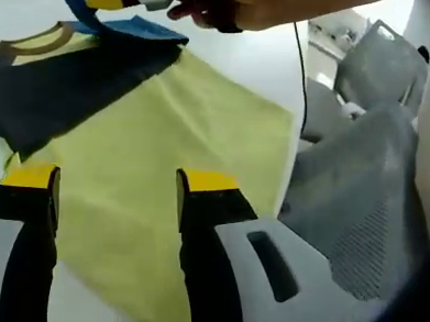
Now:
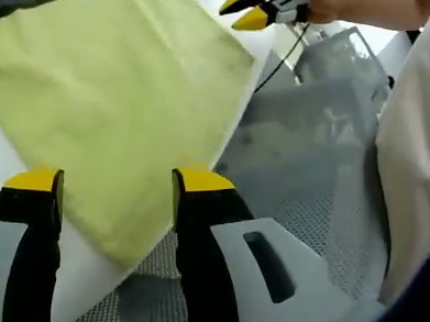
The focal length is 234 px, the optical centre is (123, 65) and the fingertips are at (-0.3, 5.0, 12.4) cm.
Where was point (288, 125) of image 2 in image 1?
[334, 177]
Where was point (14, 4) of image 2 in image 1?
[47, 135]
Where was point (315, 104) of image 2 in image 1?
[357, 147]
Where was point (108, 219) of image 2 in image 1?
[145, 302]
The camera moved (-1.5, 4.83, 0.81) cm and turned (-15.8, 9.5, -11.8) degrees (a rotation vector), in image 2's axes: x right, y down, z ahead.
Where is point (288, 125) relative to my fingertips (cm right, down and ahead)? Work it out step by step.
In image 1: (334, 177)
Lens distortion: too large to triangulate
Depth ≈ 23.5 cm
Right of the camera ≈ 21.0 cm
Down from the camera ≈ 7.7 cm
Offset = (right, down, depth) - fingertips = (21.0, 7.7, 23.5) - (-0.3, 5.0, 12.4) = (21.3, 2.7, 11.1) cm
Is that point where the fingertips would close? no
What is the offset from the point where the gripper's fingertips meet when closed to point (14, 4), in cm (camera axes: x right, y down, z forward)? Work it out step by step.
In image 1: (47, 135)
Lens distortion: too large to triangulate
Depth ≈ 20.6 cm
Right of the camera ≈ -10.6 cm
Down from the camera ≈ -5.9 cm
Offset = (right, down, depth) - fingertips = (-10.6, -5.9, 20.6) - (-0.3, 5.0, 12.4) = (-10.3, -10.9, 8.2) cm
Is that point where the fingertips would close? no
